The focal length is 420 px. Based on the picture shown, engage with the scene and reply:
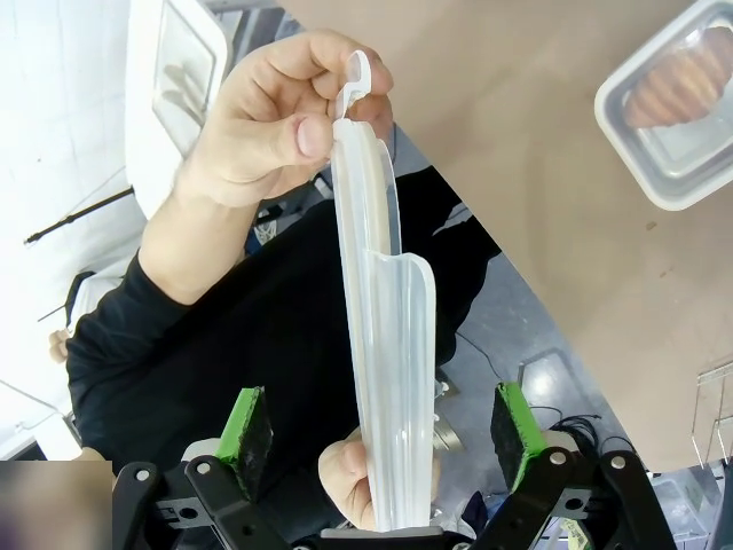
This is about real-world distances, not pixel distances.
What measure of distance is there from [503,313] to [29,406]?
467.2cm

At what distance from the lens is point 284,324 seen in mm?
550

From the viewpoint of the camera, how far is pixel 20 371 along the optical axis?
2.781 metres

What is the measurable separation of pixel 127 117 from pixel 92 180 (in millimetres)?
1120

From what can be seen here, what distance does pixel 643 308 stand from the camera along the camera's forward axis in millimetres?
417

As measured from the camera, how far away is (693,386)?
39.8 centimetres

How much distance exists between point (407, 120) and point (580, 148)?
234 millimetres

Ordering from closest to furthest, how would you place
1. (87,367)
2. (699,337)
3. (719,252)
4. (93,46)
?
(719,252)
(699,337)
(87,367)
(93,46)

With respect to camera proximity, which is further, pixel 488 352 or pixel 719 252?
pixel 488 352

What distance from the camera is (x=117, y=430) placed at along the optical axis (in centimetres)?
43.8

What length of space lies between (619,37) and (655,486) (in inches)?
77.15

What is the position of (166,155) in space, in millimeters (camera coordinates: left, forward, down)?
(634, 1172, -380)

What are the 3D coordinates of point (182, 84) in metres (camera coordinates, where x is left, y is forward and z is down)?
(0.470, 0.909, -0.487)

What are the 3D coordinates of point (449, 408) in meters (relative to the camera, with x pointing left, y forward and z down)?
(-0.486, 2.339, 0.785)

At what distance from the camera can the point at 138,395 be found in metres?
0.461

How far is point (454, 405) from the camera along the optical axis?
228.9 centimetres

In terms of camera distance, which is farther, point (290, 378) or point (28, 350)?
point (28, 350)

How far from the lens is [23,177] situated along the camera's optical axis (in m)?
1.665

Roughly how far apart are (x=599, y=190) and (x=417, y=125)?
0.816 ft

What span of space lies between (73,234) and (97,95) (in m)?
1.088

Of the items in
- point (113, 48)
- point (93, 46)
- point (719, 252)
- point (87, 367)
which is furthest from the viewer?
point (113, 48)

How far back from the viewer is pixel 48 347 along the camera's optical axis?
113.14 inches

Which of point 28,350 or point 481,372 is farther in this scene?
point 28,350
